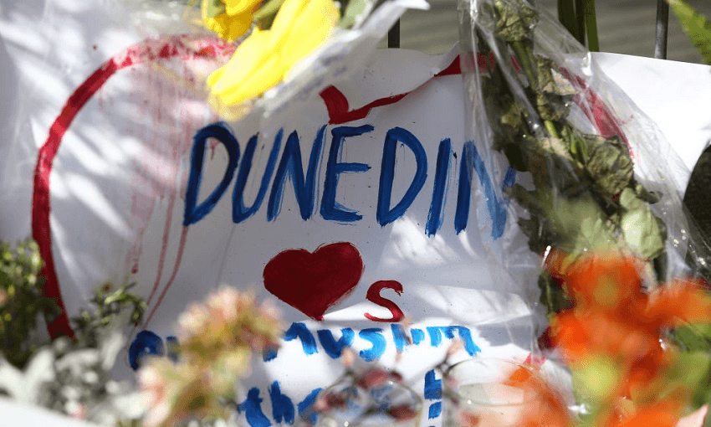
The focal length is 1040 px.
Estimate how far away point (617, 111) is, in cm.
86.5
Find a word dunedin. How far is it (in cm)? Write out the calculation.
Position in the image: (334, 173)
Opposite edges: (191, 171), (509, 186)
Size in the image = sqrt((509 - 191)^2 + (186 - 171)^2) = 318 px
True size: about 26.1 cm
Distance from the camera = focal length * true size / size in the image = 1040 * 26.1 / 318 = 85.4 cm
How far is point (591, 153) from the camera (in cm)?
80.5
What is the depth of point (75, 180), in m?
0.737
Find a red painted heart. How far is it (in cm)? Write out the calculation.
Position in the image: (314, 277)
Opposite edges: (265, 287), (362, 266)
Size in the image = sqrt((362 - 265)^2 + (287 - 266)^2) = 99 px
True size: about 8.0 cm
Distance from the camera = focal length * true size / size in the image = 1040 * 8.0 / 99 = 84.0 cm
